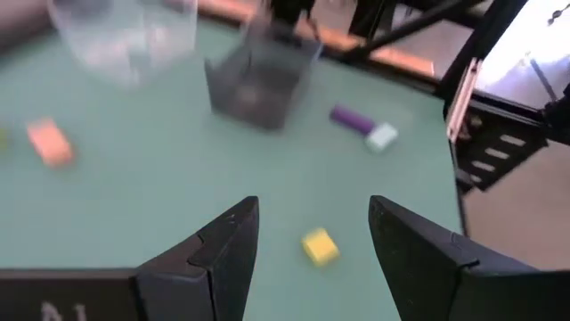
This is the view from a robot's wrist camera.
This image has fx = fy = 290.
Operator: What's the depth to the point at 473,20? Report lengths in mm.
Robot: ~502 mm
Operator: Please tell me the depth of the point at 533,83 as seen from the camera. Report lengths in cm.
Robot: ~262.7 cm
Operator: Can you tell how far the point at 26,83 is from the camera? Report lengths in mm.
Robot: ~419 mm
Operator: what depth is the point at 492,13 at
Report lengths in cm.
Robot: ~46.0 cm
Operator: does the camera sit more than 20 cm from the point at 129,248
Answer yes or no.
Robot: yes
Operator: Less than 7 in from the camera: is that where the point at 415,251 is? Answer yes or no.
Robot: yes
